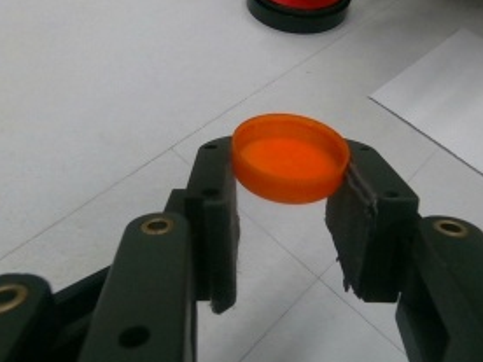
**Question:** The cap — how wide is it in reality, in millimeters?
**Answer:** About 32 mm

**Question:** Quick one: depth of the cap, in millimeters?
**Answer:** About 108 mm

